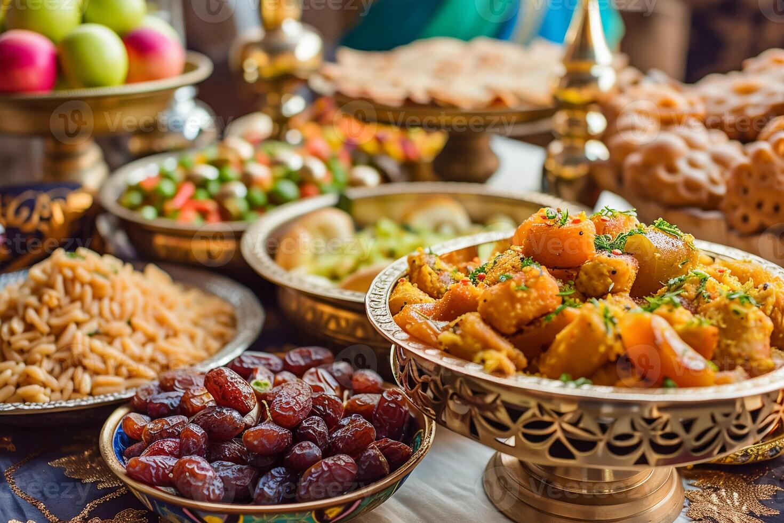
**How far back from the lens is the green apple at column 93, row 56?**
The camera is separated from the green apple at column 93, row 56 by 107.2 cm.

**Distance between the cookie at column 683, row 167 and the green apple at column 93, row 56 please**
The actual distance between the cookie at column 683, row 167 and the green apple at column 93, row 56 is close to 56.8 cm.

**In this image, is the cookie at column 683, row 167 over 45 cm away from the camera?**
Yes

